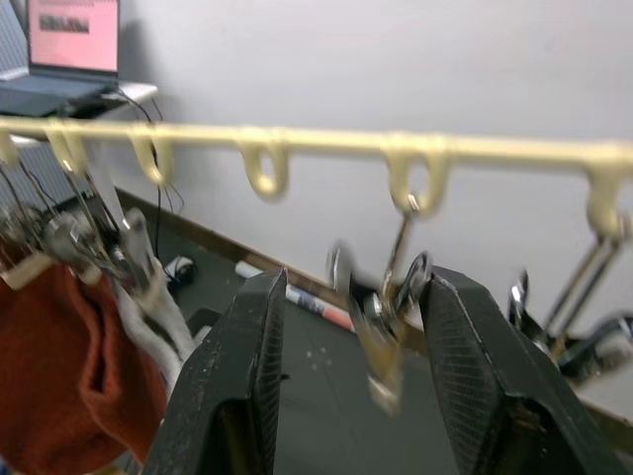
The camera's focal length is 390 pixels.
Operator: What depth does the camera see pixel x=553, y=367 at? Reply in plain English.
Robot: It's about 0.063 m away.
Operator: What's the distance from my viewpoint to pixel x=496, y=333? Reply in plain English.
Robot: 0.069 m, roughly.
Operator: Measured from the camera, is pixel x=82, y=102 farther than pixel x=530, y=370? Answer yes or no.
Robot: yes
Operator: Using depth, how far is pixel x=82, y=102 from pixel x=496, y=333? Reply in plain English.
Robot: Estimated: 1.044 m.
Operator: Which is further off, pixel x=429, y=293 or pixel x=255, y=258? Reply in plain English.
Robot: Looks like pixel x=255, y=258.
